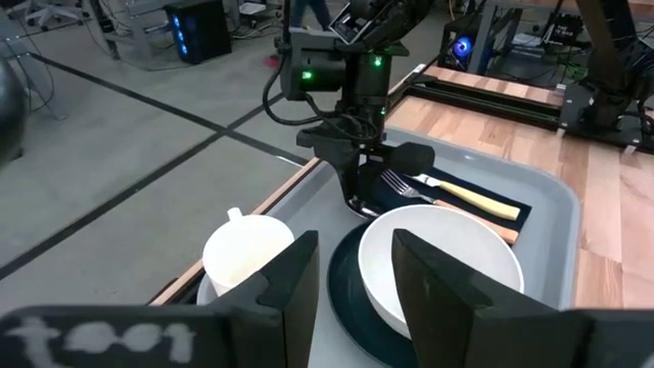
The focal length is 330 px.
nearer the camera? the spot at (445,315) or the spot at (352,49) It looks like the spot at (445,315) is nearer.
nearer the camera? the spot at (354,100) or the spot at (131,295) It looks like the spot at (354,100) is nearer.
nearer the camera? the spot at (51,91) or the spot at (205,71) It looks like the spot at (51,91) is nearer.
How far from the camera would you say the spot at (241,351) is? Maybe 3.7 cm.
